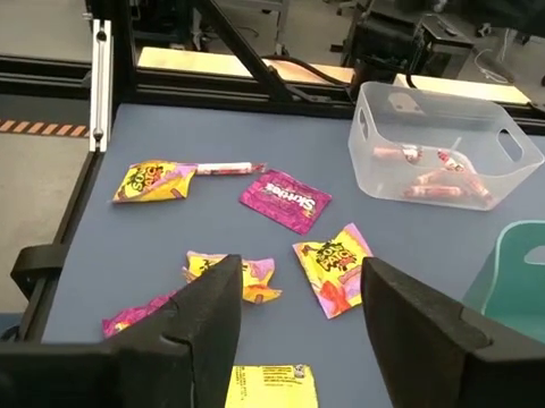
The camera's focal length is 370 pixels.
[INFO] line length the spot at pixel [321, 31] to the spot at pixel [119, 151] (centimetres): 298.8
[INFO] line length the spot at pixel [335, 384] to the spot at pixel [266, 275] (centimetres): 10.1
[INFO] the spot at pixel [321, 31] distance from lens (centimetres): 301.7
